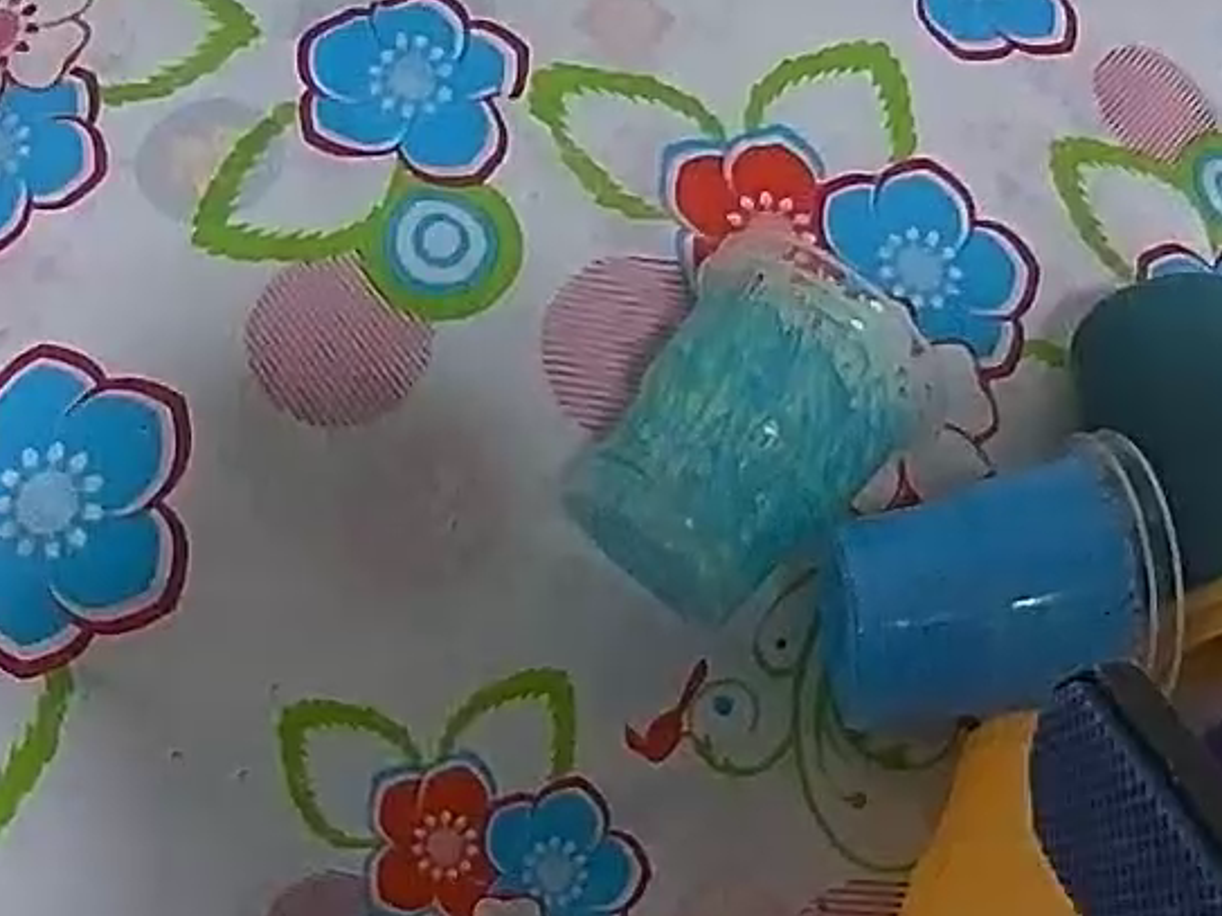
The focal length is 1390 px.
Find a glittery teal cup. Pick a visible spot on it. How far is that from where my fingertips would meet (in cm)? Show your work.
Where the fingertips would meet: at (451, 618), depth ≈ 13.1 cm
Glittery teal cup: at (775, 399), depth ≈ 32.7 cm
Ahead = object depth - fingertip depth = 32.7 - 13.1 = 19.6 cm
Right of the fingertips ≈ 7.8 cm
Down from the fingertips ≈ -0.1 cm
Distance = sqrt(ahead^2 + right^2 + down^2) = sqrt(19.6^2 + 7.8^2 + (-0.1)^2) = 21.1 cm
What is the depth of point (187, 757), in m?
0.337
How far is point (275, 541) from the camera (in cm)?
37.1
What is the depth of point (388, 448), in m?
0.386
